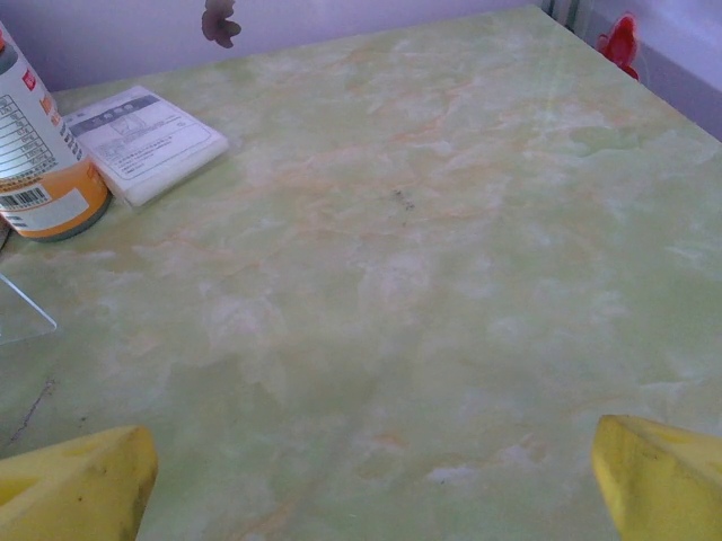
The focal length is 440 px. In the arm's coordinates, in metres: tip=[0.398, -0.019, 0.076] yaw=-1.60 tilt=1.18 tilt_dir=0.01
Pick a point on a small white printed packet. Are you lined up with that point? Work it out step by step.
Small white printed packet: at (141, 139)
Where the gripper would land if lowered straight down: (389, 520)
Gap right in the picture ~ -0.139 m
Gap up in the picture ~ 0.201 m
Picture right, in the arm's axes = (cos(yaw), sin(yaw)) = (cos(-1.60), sin(-1.60)) = (-0.029, -1.000)
Picture up, in the arm's axes = (-sin(yaw), cos(yaw)) = (1.000, -0.029)
Move = gap right * picture right + gap up * picture up = -0.139 * (-0.029, -1.000) + 0.201 * (1.000, -0.029) = (0.205, 0.133) m
Target = tip + move = (0.398, -0.019) + (0.205, 0.133) = (0.603, 0.114) m
Distance to move = sqrt(0.205**2 + 0.133**2) = 0.244 m
Lined up (within 0.02 m)? 0.244 >= 0.02, so no
